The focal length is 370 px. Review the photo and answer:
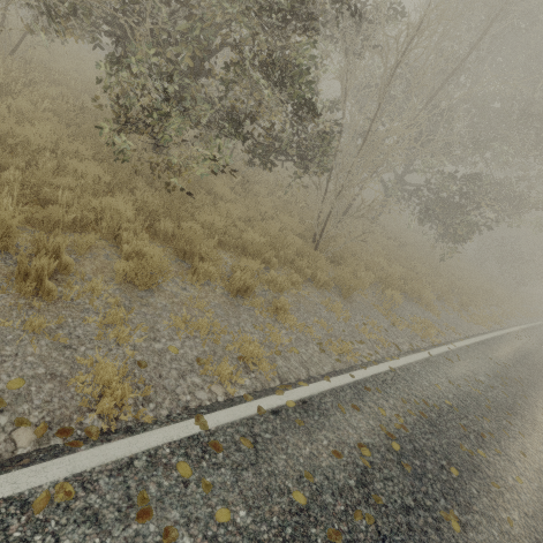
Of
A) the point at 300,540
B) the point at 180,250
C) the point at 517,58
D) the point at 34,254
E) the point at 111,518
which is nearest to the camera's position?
the point at 111,518

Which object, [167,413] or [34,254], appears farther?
[34,254]

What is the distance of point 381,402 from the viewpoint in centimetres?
596

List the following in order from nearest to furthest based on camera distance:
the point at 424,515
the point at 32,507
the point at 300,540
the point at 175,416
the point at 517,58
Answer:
1. the point at 32,507
2. the point at 300,540
3. the point at 175,416
4. the point at 424,515
5. the point at 517,58

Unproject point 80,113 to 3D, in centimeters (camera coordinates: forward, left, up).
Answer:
(996, 528, 439)

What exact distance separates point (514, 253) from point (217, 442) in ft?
112

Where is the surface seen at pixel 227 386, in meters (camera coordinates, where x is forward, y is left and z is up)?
(4.71, 0.54, -1.40)

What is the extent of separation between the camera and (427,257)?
21269mm

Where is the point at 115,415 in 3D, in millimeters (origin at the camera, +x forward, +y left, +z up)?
(3603, 1448, -1325)

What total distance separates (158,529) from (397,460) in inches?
127

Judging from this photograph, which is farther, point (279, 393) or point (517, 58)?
point (517, 58)

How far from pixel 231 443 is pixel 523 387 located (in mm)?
9890

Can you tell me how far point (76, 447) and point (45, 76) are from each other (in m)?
11.0

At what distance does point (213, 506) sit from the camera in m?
3.26

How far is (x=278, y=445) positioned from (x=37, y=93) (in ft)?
31.0

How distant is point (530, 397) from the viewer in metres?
9.94

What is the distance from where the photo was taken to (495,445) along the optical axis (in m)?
6.63

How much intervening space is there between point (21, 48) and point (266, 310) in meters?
14.0

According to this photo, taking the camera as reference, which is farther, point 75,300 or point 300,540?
point 75,300

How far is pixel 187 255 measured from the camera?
6.84 meters

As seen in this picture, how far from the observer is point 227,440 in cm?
390

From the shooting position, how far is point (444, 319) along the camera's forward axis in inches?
511

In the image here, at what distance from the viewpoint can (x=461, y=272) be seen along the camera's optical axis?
2521cm
